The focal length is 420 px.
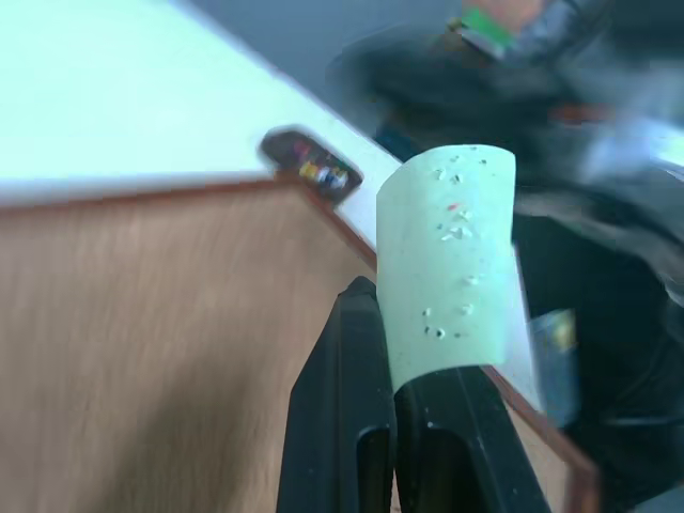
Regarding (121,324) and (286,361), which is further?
(286,361)

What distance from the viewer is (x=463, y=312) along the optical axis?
0.219ft

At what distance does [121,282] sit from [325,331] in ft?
0.445

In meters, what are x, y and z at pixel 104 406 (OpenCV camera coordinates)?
(-0.077, 0.048, 0.136)

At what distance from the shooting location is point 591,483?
0.874 ft

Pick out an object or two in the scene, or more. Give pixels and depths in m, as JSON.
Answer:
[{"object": "note", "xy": [449, 268], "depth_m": 0.070}, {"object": "tray", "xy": [280, 145], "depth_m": 0.363}]

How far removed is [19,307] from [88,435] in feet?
0.172

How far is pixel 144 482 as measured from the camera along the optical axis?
12.7cm

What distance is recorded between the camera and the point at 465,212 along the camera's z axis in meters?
0.076

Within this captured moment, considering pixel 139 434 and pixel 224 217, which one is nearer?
pixel 139 434

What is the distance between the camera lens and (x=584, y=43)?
0.180 m

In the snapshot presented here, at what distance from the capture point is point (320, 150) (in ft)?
1.305

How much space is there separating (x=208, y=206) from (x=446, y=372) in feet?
0.680

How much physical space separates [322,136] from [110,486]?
415 mm

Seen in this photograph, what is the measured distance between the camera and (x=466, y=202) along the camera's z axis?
7.7 cm

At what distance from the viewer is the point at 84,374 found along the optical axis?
13.9cm

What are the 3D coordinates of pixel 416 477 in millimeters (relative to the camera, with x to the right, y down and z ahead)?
(11, 32, 61)
